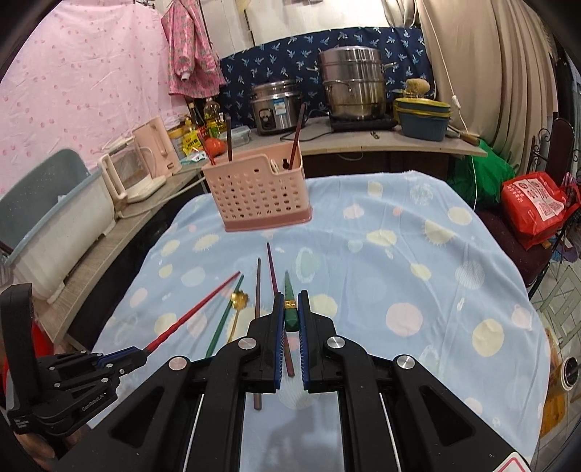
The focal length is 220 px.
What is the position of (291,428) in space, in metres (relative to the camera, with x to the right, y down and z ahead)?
(0.000, 0.183, 0.167)

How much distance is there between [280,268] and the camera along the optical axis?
1.145 feet

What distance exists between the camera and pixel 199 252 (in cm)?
42.5

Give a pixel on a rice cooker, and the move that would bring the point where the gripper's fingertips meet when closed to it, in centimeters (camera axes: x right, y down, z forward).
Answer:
(275,104), offset (-7.5, -66.2, 74.1)

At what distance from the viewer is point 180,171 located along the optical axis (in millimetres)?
760

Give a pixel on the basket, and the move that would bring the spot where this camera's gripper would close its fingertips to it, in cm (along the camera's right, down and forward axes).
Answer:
(258,192), offset (-6.3, -13.0, 27.1)

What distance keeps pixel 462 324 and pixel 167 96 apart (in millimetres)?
1481

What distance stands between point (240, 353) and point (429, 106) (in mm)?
845

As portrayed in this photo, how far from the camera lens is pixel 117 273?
2.178ft

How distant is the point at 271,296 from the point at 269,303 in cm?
1.2

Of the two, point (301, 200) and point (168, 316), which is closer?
point (168, 316)

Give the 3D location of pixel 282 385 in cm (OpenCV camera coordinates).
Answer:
(-1.1, 15.2, 20.8)

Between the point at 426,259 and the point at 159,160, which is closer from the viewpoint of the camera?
the point at 426,259

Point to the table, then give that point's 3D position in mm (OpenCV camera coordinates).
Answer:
(362, 141), at (246, -358, 701)

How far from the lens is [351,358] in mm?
65

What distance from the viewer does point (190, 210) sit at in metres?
0.570

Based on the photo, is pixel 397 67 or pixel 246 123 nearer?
pixel 397 67

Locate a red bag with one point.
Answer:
[534,207]

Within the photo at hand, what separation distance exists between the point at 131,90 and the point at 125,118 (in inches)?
6.63

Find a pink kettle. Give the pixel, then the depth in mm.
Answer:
[156,146], 660 mm

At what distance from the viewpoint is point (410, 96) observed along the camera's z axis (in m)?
0.751

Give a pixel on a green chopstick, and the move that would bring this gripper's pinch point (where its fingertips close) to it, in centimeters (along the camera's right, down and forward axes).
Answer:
(290, 309), offset (-0.2, -0.1, -0.9)

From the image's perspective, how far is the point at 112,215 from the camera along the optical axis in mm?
510
